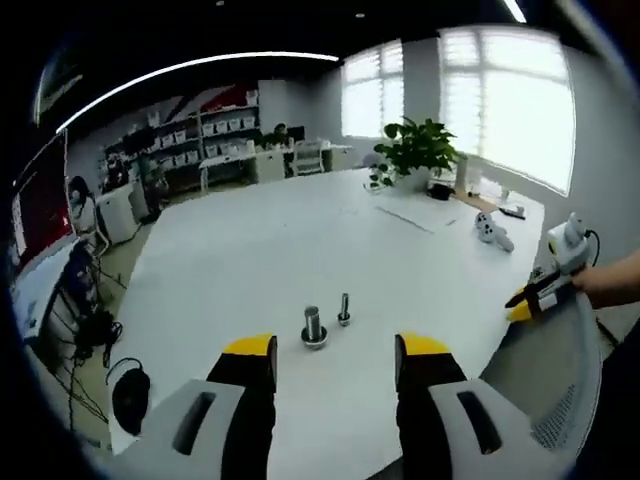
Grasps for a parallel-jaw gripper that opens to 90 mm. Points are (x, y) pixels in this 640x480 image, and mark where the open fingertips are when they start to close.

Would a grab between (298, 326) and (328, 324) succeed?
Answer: Yes

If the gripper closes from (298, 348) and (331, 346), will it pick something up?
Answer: No

